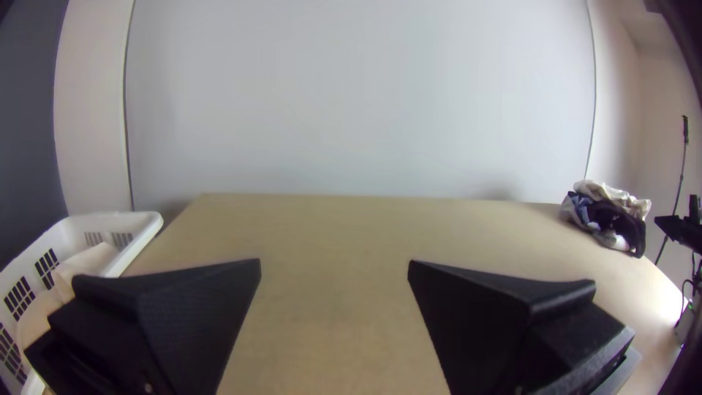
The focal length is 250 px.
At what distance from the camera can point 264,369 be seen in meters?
0.174

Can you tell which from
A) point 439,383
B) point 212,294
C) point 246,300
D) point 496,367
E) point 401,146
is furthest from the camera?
point 401,146

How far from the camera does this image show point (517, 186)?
0.733 metres

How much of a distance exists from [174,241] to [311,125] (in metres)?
0.424

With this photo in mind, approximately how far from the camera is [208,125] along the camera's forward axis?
589 millimetres

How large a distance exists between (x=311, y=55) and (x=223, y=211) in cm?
41.7

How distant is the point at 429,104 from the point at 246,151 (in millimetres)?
505

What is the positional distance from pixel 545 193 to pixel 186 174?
50.67 inches

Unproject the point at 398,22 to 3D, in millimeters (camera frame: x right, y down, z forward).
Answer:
(168, -466, 516)

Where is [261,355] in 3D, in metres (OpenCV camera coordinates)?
(-0.063, 0.135, 0.187)

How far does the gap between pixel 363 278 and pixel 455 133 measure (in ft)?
1.808

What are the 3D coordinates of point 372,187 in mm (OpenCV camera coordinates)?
(109, -41, 693)

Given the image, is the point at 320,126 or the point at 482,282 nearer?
the point at 482,282

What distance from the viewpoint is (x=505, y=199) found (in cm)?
74.8

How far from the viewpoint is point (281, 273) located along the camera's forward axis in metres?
0.300

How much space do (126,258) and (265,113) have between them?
0.466 m

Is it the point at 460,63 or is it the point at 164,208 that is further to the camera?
the point at 164,208

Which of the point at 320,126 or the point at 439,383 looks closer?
the point at 439,383

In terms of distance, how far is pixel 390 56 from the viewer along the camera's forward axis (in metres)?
0.555

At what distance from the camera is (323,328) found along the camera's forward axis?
22.5cm

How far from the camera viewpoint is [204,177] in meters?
0.645

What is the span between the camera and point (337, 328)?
8.91 inches

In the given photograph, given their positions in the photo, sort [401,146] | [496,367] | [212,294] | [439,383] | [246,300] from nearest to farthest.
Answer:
[496,367]
[212,294]
[246,300]
[439,383]
[401,146]
